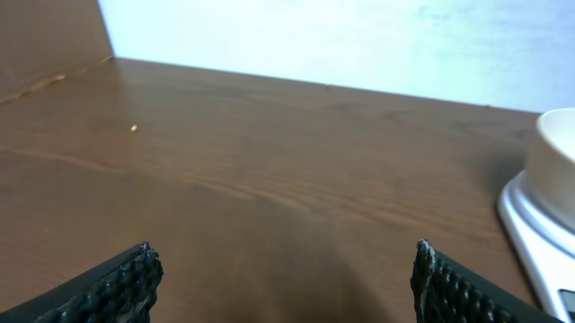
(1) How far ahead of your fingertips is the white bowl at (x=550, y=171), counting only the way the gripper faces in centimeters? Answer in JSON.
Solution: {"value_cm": 14.3}
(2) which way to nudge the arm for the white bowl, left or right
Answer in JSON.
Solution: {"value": "right"}
